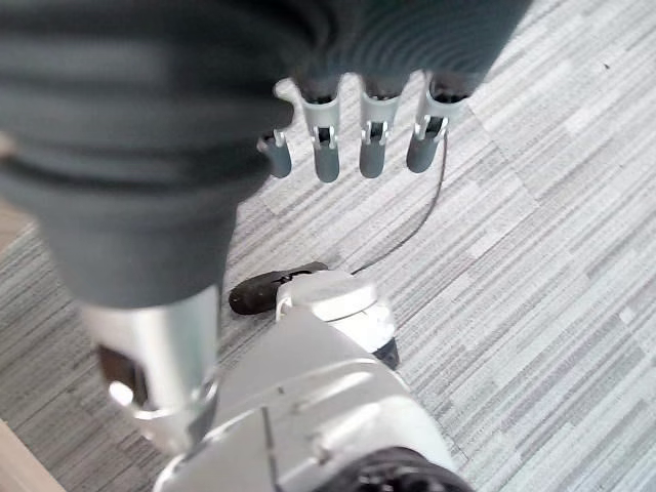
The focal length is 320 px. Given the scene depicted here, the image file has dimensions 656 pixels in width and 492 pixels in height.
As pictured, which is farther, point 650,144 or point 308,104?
point 650,144

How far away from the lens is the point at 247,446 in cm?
14.6

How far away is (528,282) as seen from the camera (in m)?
0.64

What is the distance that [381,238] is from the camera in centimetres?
58.7

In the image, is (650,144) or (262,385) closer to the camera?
(262,385)

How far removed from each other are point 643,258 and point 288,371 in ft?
2.76

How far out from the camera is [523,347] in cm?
65.3

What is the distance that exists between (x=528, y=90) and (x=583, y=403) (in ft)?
2.11

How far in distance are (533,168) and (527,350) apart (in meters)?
0.36

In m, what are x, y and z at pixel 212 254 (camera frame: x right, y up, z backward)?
(-0.020, 0.002, -0.064)

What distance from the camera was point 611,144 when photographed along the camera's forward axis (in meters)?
0.67

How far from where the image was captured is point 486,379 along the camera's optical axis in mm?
651

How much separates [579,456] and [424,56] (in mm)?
934

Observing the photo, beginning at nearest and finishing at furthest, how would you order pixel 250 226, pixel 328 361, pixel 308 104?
pixel 308 104, pixel 328 361, pixel 250 226

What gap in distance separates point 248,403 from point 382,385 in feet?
0.24

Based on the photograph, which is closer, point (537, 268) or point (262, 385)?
point (262, 385)

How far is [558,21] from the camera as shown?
0.63 metres

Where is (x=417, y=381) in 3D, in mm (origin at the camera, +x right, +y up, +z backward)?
(204, -226, -626)

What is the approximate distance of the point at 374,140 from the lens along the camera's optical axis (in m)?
0.18

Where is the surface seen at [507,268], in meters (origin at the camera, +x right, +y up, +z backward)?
(0.384, -0.008, -0.638)

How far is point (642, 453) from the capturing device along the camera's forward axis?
0.69 meters

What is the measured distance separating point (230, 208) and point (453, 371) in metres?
0.69

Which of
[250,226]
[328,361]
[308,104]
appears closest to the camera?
[308,104]
